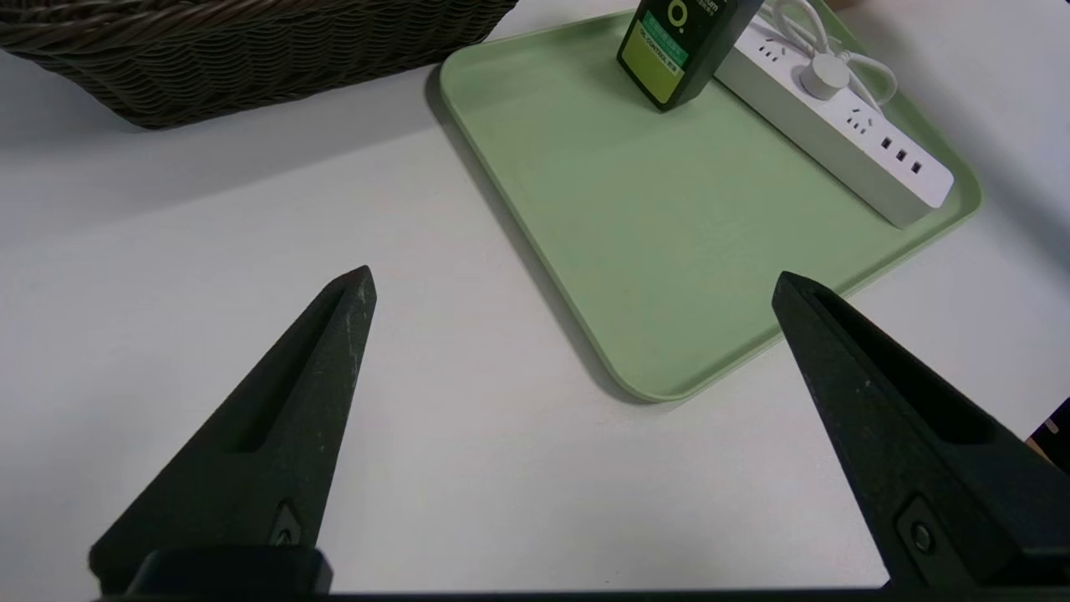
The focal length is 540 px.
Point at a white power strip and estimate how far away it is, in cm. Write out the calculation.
Position in the image: (841, 132)
Edges: (812, 156), (859, 97)
Size in the image = √((859 − 812)² + (156 − 97)²) = 75 px
Actual size ≈ 5.6 cm
Distance = focal length × actual size ÷ size in the image = 540 × 5.6 ÷ 75 = 40.3 cm
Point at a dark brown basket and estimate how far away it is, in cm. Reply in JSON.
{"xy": [184, 61], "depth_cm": 25.4}
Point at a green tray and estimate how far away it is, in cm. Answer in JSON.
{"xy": [674, 203], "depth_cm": 36.5}
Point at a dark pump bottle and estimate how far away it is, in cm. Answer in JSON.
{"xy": [685, 32], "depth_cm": 34.2}
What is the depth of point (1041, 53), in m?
0.56
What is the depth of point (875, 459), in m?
0.09
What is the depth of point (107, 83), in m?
0.25
